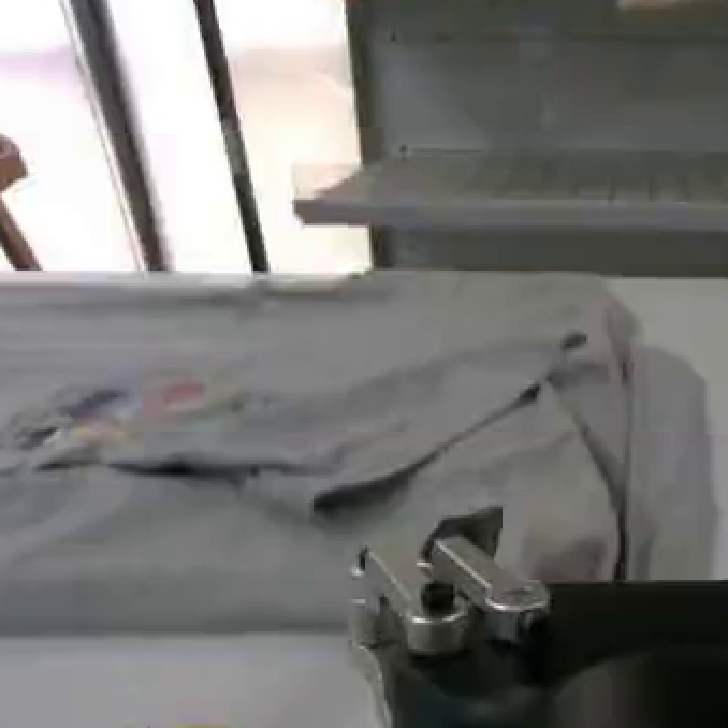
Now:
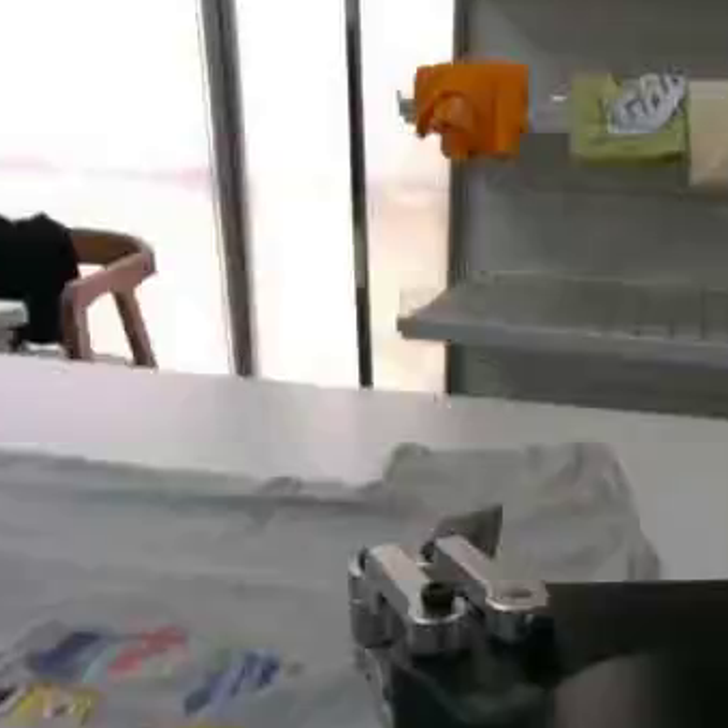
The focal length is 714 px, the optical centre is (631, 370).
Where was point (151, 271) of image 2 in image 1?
[21, 174]
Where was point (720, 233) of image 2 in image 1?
[666, 80]
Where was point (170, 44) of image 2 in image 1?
out of view
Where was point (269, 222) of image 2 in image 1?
[155, 108]
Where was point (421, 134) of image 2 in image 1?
out of view
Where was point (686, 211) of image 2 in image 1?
[625, 56]
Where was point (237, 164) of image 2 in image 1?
[103, 39]
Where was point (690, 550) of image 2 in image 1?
[590, 446]
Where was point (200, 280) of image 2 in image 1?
[90, 183]
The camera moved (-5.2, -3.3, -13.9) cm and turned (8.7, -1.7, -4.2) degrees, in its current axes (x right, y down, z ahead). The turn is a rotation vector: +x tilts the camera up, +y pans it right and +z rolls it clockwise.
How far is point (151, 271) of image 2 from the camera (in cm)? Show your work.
In image 1: (21, 174)
Lens distortion: too large to triangulate
Estimated depth ≈ 165.3 cm
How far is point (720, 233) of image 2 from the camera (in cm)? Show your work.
In image 1: (666, 80)
Lens distortion: small
Without the rotation = (666, 80) rotated by (-8.7, 1.7, 4.2) degrees = (701, 203)
Parallax in y = 203 - 233 = -30 px
Pixels from centre = 203 - 370 = -167 px
Depth = (focal length × move down - pixels from centre × move ahead) / parallax = (714 × (-3.3) - (-167) × (-13.9)) / (-30) = (-2356.2 - 2321.3) / (-30) = -4677.5 / (-30) = 155.9 cm
